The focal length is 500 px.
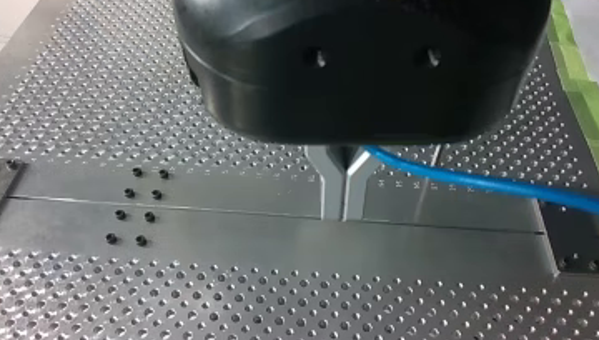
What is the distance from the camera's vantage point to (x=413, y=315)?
46.6cm

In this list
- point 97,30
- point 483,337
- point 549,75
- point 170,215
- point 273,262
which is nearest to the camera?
point 483,337

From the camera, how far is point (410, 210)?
0.55 metres

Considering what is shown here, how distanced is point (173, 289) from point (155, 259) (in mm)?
41

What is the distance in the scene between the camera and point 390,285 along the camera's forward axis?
487 millimetres

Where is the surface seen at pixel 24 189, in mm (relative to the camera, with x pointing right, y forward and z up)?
(-301, 559, -21)

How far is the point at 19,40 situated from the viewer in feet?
2.43

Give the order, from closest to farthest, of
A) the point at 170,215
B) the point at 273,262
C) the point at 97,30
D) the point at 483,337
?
the point at 483,337
the point at 273,262
the point at 170,215
the point at 97,30

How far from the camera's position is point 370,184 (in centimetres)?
57.2

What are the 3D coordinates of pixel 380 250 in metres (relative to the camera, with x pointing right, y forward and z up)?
(0.082, 0.513, -0.082)

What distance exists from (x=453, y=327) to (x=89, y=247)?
0.36 m

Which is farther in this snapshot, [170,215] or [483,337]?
[170,215]

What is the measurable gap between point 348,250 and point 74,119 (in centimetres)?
38.0

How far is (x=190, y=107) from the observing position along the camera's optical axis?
653 mm

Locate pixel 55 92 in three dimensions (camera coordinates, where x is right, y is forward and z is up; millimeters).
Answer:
(-318, 668, 101)

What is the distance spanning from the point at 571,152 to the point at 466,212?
17.3cm

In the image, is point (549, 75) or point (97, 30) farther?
point (97, 30)

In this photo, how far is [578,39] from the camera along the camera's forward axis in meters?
0.77

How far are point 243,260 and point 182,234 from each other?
0.239ft

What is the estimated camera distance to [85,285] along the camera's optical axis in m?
0.48

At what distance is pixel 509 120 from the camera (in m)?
0.65

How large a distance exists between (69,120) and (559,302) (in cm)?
58.6

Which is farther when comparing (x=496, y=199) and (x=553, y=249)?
(x=496, y=199)
